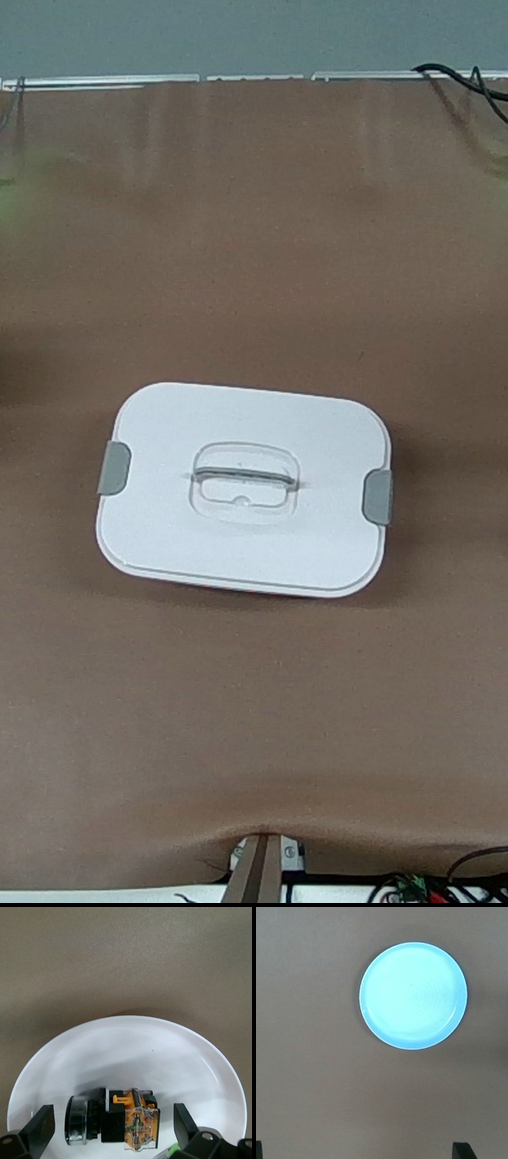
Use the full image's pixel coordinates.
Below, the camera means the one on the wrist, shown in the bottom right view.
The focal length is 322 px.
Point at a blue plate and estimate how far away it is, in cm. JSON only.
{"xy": [412, 996], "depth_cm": 56.7}
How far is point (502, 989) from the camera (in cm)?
56.4
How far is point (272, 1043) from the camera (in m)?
0.601
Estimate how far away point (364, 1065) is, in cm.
60.6
